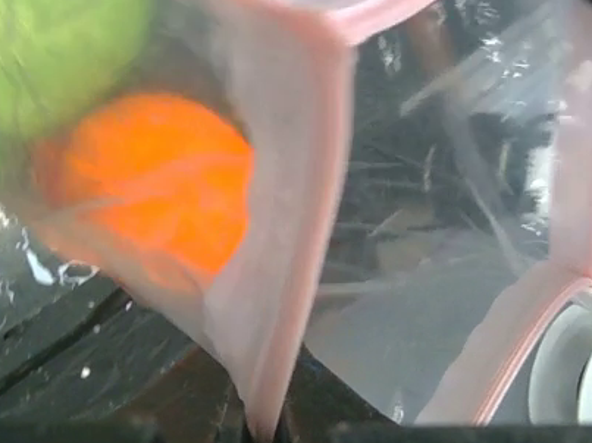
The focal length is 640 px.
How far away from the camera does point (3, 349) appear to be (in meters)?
0.381

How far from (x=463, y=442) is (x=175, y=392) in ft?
0.197

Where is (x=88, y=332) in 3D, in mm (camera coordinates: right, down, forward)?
(-139, 74, 418)

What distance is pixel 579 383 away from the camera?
2.482 feet

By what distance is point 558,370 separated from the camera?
0.794 meters

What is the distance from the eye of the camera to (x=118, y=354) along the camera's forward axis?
432 millimetres

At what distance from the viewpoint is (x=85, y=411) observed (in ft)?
1.380

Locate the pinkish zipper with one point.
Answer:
(329, 157)

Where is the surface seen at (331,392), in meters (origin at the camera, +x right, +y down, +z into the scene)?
(0.005, 0.024, 0.089)

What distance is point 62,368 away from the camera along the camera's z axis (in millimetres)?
408

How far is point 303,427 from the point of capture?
0.075 meters

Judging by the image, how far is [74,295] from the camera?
1.338 feet

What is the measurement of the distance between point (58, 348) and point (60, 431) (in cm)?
40.5
